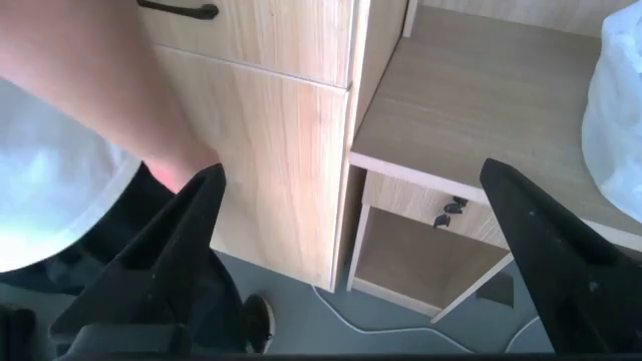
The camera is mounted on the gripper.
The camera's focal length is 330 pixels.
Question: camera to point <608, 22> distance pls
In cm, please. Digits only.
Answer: 48.3

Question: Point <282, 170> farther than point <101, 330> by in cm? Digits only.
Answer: 49.7

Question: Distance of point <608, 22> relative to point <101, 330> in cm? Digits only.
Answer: 67.9

